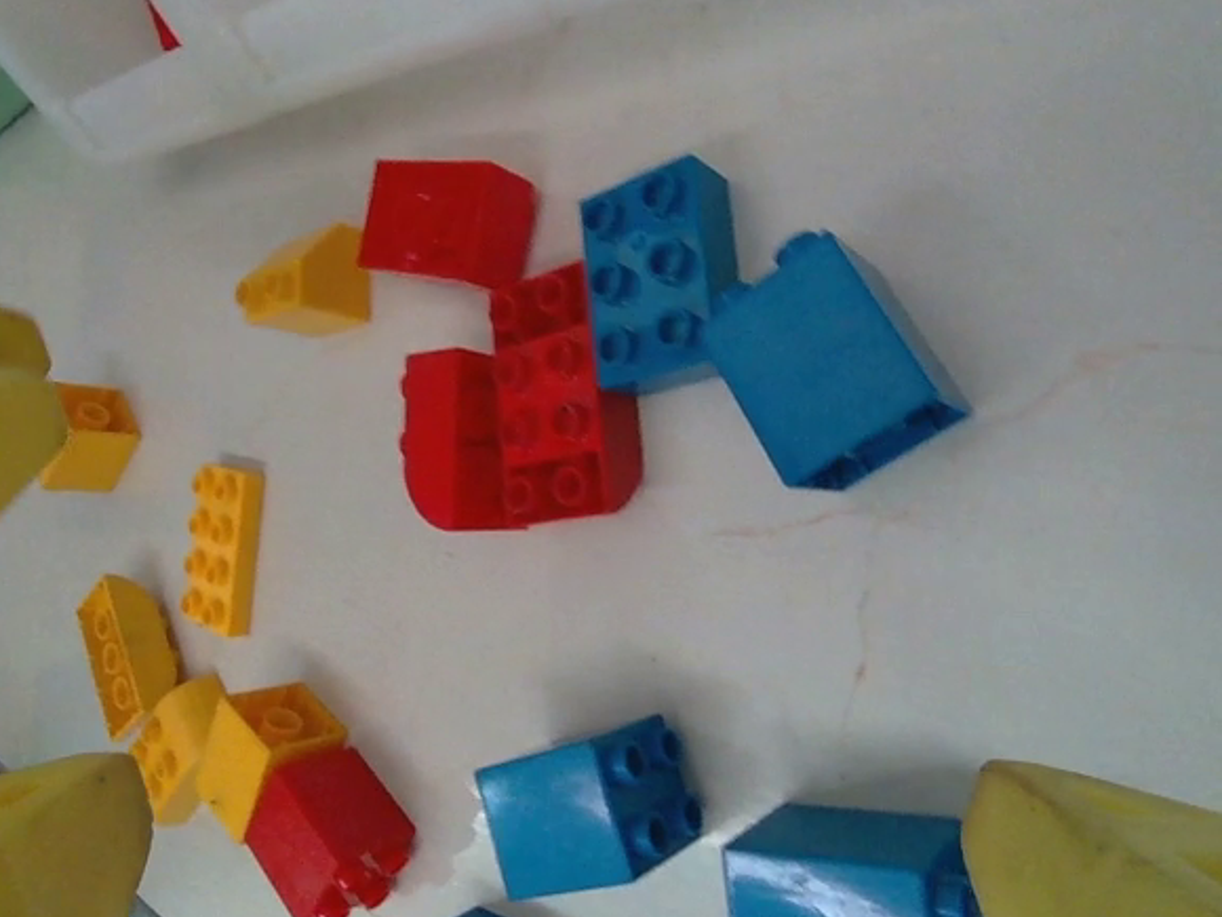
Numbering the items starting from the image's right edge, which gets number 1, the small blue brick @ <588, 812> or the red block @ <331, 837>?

the small blue brick

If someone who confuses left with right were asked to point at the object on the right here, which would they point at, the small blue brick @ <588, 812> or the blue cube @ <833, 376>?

the small blue brick

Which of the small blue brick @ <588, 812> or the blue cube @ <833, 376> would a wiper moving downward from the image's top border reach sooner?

the blue cube

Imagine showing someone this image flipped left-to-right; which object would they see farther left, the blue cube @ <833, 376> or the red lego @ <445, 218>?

the blue cube

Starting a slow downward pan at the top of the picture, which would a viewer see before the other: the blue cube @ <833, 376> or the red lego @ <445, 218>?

the red lego

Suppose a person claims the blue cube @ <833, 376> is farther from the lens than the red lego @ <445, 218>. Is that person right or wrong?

wrong

